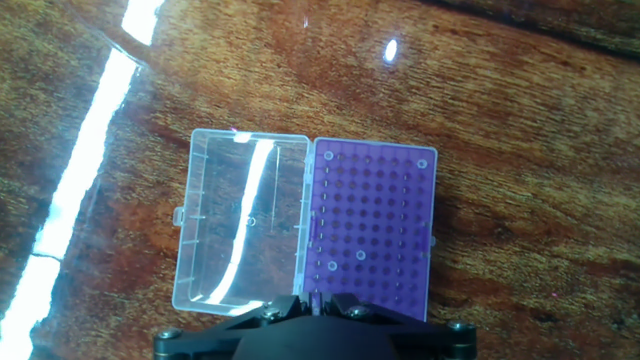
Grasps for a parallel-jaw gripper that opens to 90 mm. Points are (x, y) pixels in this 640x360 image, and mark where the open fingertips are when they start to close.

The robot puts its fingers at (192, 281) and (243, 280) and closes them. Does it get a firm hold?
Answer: No

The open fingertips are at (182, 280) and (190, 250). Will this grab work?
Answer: No

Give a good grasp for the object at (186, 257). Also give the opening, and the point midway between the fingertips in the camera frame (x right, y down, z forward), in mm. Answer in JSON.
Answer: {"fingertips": [[162, 219], [212, 220]], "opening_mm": 37, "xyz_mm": [-100, 33, 334]}

